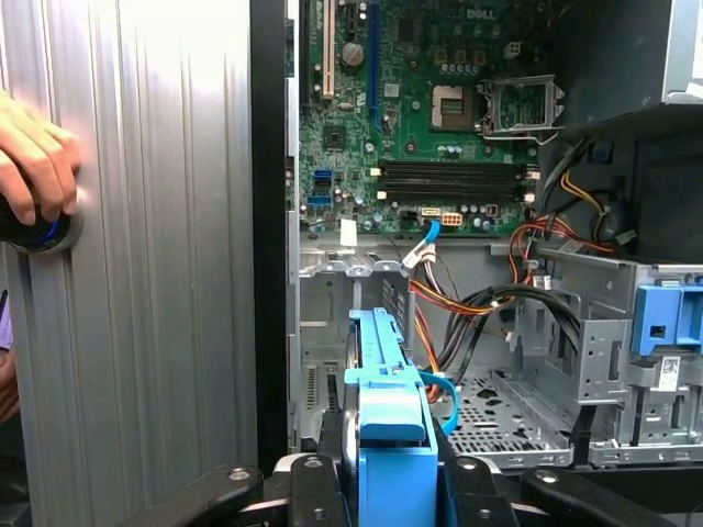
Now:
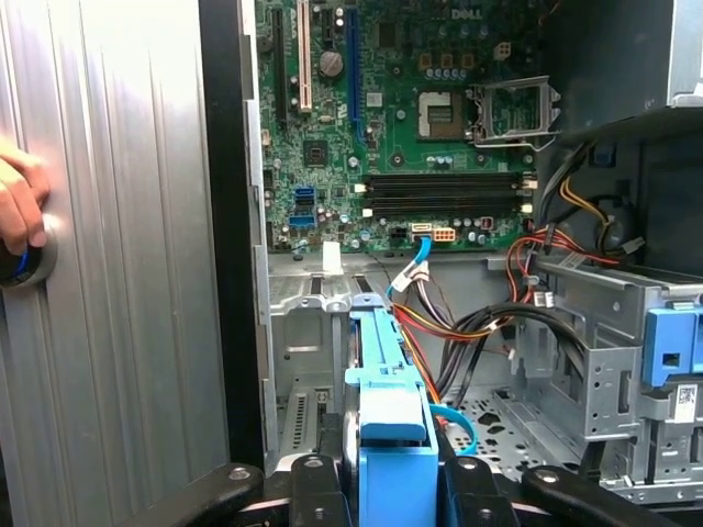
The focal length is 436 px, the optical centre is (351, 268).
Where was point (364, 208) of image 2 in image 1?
[378, 190]
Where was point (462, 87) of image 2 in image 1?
[474, 82]
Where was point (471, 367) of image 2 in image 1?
[472, 346]
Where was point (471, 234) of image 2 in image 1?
[477, 220]
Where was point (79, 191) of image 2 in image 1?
[107, 165]
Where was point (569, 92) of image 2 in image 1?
[573, 91]
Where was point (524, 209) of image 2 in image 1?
[527, 198]
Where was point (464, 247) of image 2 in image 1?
[469, 232]
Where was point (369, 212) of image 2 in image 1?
[383, 195]
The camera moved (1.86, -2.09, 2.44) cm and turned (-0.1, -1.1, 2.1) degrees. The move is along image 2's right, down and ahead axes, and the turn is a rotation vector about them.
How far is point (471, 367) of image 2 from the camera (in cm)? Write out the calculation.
In image 1: (472, 346)
Lens distortion: small
Without the rotation = (472, 346) rotated by (0.1, 1.1, -2.1) degrees = (484, 341)
Shift in y = 341 − 367 = -26 px
Pixels from centre = 341 − 268 = 73 px
Depth = (focal length × move down − pixels from centre × move ahead) ÷ shift = (436 × (-2.09) − 73 × 2.44) ÷ (-26) = (-911.24 − 178.12) ÷ (-26) = -1089.36 ÷ (-26) = 41.9 cm
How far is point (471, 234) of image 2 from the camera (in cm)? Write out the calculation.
In image 1: (477, 220)
Lens distortion: small
Without the rotation = (477, 220) rotated by (0.1, 1.1, -2.1) degrees = (484, 214)
Shift in y = 214 − 234 = -20 px
Pixels from centre = 214 − 268 = -54 px
Depth = (focal length × move down − pixels from centre × move ahead) ÷ shift = (436 × (-2.09) − (-54) × 2.44) ÷ (-20) = (-911.24 − (-131.76)) ÷ (-20) = -779.48 ÷ (-20) = 39.0 cm
